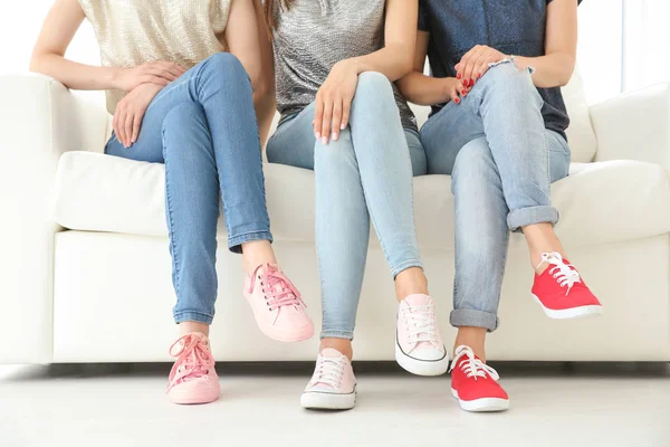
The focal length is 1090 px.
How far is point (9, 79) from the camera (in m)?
2.301
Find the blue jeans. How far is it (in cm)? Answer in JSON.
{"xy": [201, 171], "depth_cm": 212.3}
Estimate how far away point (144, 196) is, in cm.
228.3
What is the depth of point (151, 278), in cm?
232.5
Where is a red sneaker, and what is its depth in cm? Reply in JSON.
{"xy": [563, 291], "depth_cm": 195.9}
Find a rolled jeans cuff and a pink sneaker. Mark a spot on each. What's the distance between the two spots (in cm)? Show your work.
Rolled jeans cuff: at (532, 217), depth ≈ 202.2 cm
Pink sneaker: at (419, 338), depth ≈ 193.8 cm
Difference in the image plane ≈ 30.5 cm
Depth difference = 202.2 − 193.8 = 8.4 cm
Total distance = √(difference in the image plane² + depth difference²) = √(30.5² + 8.4²) = 31.6 cm
